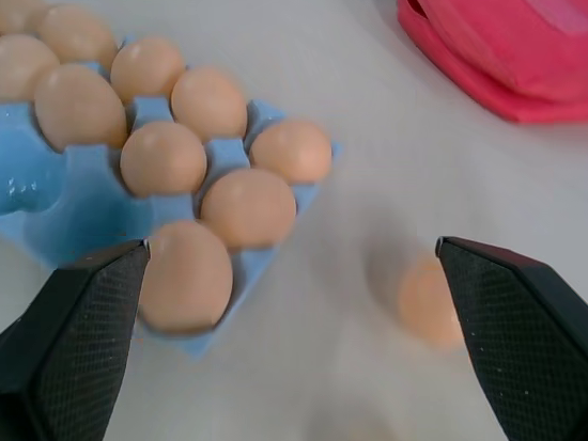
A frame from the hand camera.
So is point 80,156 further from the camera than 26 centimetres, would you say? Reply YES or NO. NO.
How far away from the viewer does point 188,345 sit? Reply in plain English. 14.3 centimetres from the camera.
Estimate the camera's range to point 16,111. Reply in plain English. 17.6 centimetres or so.
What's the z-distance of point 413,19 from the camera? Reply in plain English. Looks like 32.0 centimetres.
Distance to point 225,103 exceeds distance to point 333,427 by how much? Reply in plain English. It's 5.3 centimetres deeper.
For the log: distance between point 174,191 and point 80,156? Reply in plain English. About 4.1 centimetres, straight-line.
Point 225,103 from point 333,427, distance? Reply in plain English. 14.7 centimetres or so.
